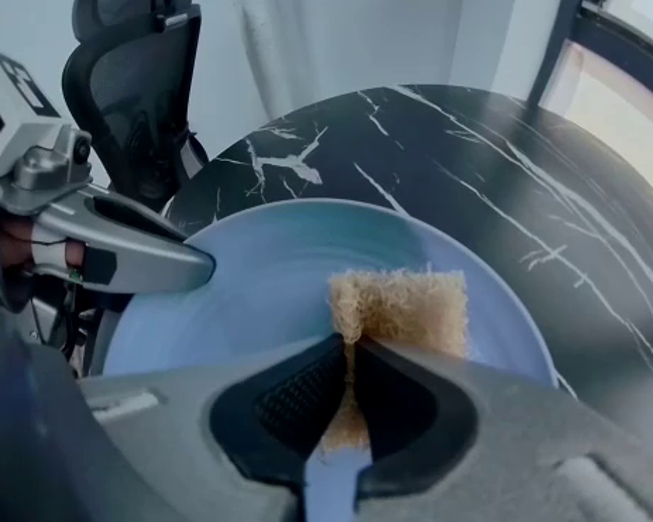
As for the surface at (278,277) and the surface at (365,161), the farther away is the surface at (365,161).
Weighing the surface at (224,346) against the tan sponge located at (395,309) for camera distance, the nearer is the tan sponge located at (395,309).
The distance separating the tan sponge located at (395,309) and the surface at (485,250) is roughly 8.7 centimeters.
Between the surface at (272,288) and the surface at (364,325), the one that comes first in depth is the surface at (364,325).
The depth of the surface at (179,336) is 13.2 centimeters.
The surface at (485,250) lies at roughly 12.8 centimeters from the camera.
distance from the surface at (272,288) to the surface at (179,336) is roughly 7.4 centimeters
